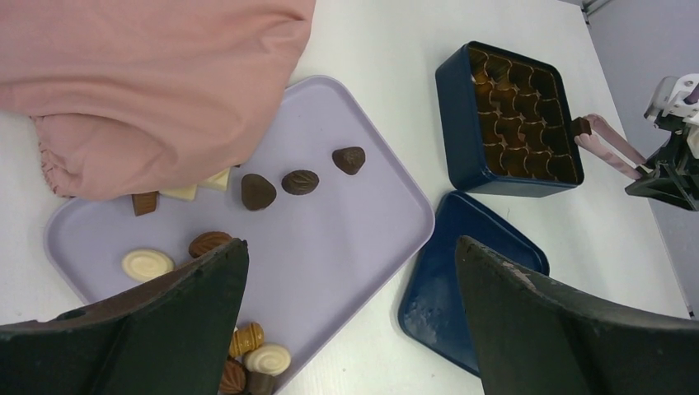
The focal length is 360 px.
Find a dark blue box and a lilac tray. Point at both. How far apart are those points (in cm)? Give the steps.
Dark blue box: pixel (458, 123), depth ≈ 43.6 cm
Lilac tray: pixel (354, 239), depth ≈ 37.0 cm
Difference across the image ≈ 18.5 cm
Depth difference = 43.6 - 37.0 = 6.6 cm
Distance = √(difference across the image² + depth difference²) = √(18.5² + 6.6²) = 19.6 cm
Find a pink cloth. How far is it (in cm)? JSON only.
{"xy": [149, 82], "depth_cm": 25.5}
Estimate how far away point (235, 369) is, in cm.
27.9
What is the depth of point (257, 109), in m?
0.301
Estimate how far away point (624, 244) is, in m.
0.577
